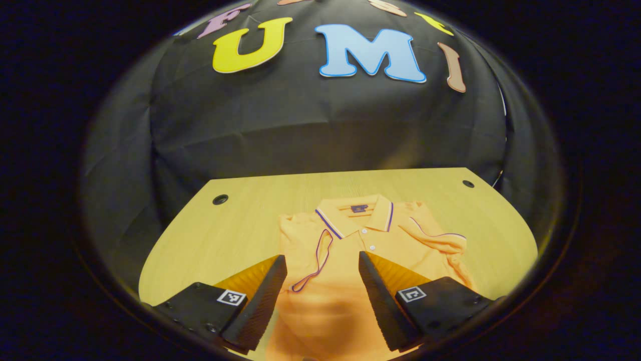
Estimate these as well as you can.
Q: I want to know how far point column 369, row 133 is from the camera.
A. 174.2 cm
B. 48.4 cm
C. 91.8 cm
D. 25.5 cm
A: B
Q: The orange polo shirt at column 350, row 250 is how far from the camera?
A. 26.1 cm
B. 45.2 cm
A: A
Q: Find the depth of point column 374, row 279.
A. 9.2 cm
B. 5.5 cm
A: A
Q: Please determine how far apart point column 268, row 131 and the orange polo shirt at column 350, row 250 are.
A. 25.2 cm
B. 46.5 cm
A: B
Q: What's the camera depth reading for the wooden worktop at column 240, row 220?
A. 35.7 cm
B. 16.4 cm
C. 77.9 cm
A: A
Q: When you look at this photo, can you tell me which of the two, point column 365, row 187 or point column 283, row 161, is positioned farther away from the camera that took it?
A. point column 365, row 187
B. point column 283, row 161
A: B
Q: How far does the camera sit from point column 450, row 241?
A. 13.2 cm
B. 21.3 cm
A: B
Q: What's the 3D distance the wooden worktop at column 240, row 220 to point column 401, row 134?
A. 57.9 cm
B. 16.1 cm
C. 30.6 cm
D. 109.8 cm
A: A
